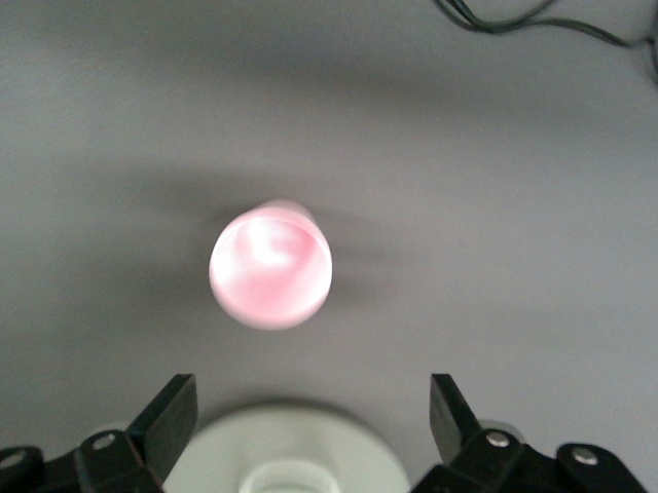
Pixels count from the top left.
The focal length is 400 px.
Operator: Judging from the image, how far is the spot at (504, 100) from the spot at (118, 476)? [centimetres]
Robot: 33.9 centimetres.
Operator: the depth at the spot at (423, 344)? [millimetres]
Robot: 373 millimetres.
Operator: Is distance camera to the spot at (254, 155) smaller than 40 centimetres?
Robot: Yes.
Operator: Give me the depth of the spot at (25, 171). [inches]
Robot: 12.2 inches.
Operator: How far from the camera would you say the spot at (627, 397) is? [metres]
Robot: 0.403 metres.
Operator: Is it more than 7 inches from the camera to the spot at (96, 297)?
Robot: Yes.
